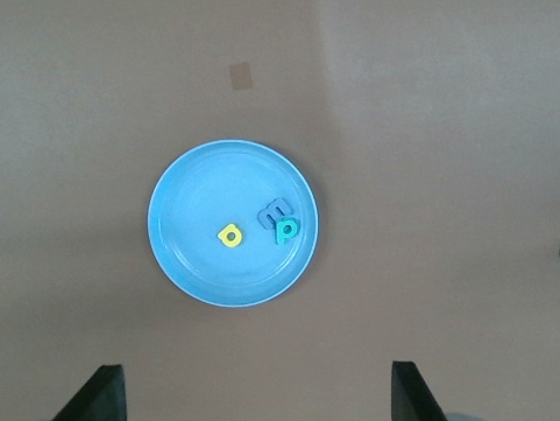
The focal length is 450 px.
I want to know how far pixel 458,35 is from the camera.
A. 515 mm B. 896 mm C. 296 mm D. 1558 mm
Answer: A
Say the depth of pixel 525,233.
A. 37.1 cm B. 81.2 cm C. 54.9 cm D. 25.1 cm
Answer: C
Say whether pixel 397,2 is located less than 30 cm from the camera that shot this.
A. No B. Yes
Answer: A
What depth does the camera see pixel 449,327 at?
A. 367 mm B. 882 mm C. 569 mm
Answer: C
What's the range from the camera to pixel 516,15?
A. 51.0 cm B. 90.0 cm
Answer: A
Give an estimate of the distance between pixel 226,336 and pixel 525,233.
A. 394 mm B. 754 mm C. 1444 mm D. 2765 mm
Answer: A
